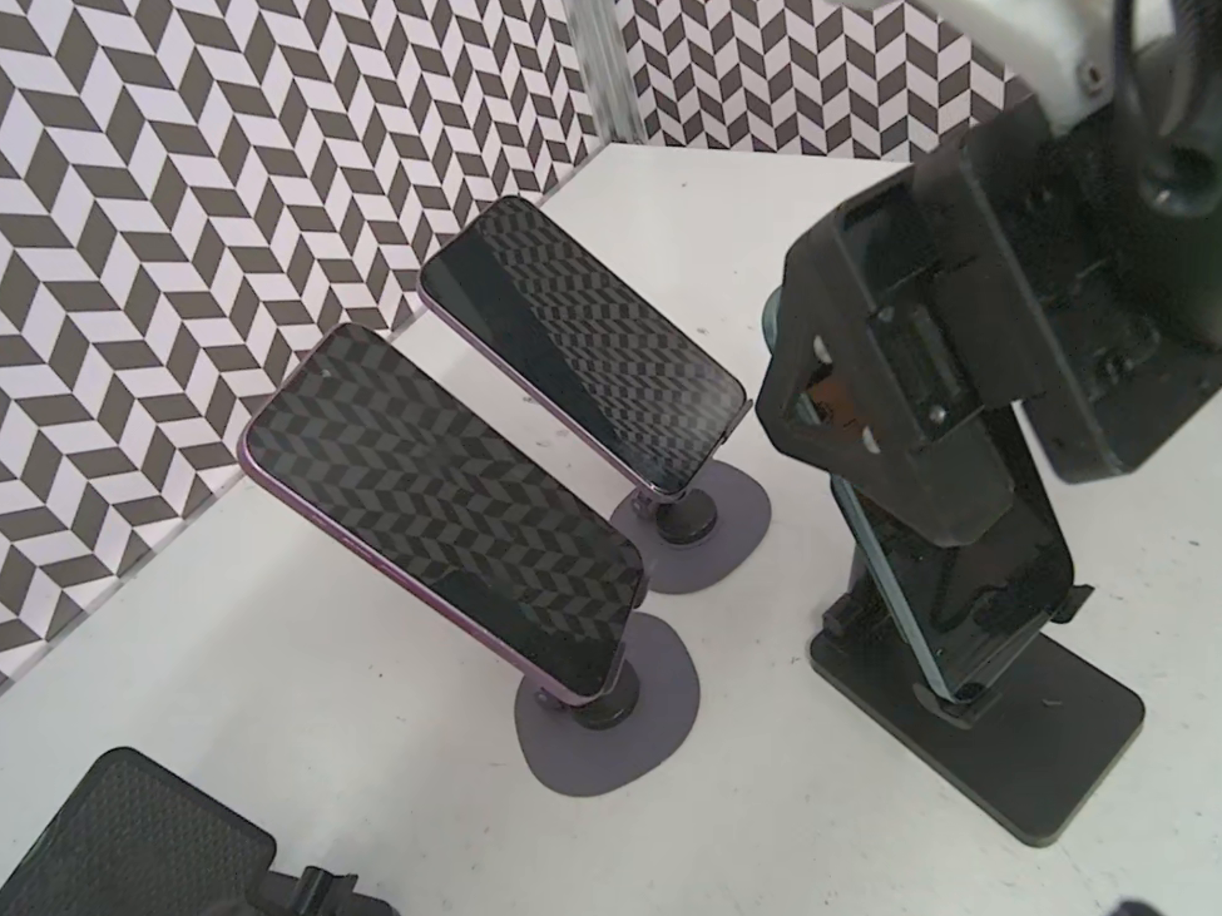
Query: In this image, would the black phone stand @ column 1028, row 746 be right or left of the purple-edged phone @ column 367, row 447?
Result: right
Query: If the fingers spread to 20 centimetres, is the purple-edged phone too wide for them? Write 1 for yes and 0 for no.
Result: 0
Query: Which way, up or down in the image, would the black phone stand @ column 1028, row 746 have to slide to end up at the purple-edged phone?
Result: up
